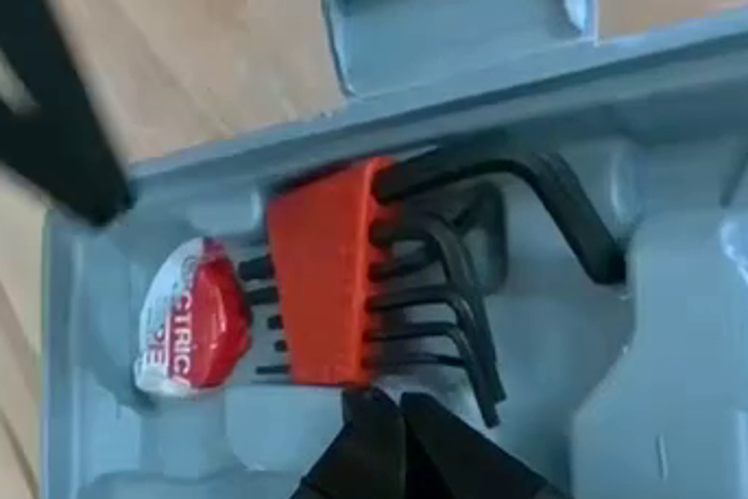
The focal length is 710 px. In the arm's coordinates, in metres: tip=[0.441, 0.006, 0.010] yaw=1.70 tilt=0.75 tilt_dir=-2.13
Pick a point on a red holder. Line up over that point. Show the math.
Red holder: at (343, 275)
Spot straight below the gripper: (451, 423)
Error right in the image ≈ -0.009 m
Error up in the image ≈ 0.023 m
Image right, in the arm's axes = (cos(yaw), sin(yaw)) = (cos(1.70), sin(1.70)) = (-0.129, 0.992)
Image up, in the arm's axes = (-sin(yaw), cos(yaw)) = (-0.992, -0.129)
Move = error right * image right + error up * image up = -0.009 * (-0.129, 0.992) + 0.023 * (-0.992, -0.129) = (-0.022, -0.012) m
New position = tip + move = (0.441, 0.006) + (-0.022, -0.012) = (0.419, -0.006) m
Distance to move = sqrt((-0.022)^2 + (-0.012)^2) = 0.025 m
Lined up already (within 0.02 m)? 0.025 >= 0.02, so no
